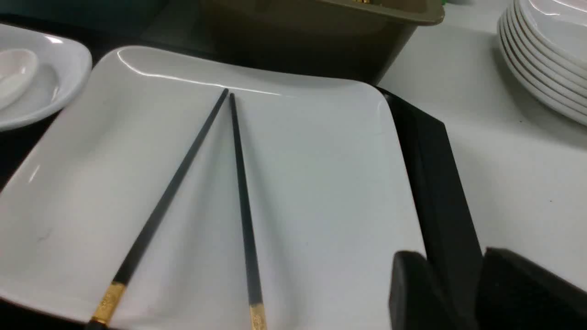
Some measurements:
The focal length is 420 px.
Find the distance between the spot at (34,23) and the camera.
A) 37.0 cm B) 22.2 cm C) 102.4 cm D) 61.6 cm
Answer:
A
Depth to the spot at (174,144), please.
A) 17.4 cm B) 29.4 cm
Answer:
B
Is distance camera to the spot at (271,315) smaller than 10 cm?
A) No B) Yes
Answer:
A
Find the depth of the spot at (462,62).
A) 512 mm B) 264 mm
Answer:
A
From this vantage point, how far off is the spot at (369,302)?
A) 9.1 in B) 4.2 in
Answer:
A
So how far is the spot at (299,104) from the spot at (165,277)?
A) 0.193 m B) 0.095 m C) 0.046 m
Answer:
A
